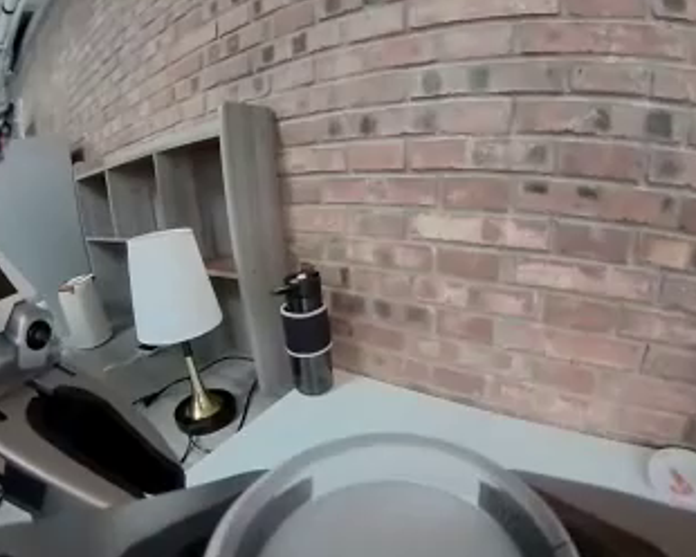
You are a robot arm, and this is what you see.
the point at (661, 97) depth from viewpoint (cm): 32.1
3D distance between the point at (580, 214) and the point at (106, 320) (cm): 132.7
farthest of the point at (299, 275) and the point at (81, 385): point at (299, 275)
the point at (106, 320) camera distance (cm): 103.9
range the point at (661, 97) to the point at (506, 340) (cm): 44.5
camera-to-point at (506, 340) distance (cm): 54.0
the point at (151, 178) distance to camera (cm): 98.3
